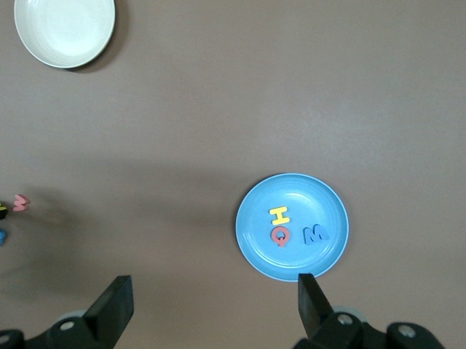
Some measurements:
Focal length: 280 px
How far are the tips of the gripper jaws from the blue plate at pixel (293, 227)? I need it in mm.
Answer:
My estimate: 374 millimetres.
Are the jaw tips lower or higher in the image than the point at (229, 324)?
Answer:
The jaw tips are higher in the image.
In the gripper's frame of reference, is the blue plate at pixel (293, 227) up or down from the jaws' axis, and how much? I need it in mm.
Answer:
Shift 76 millimetres down.
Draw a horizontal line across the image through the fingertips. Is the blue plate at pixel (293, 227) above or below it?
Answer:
The blue plate at pixel (293, 227) appears above the fingertips in the image.
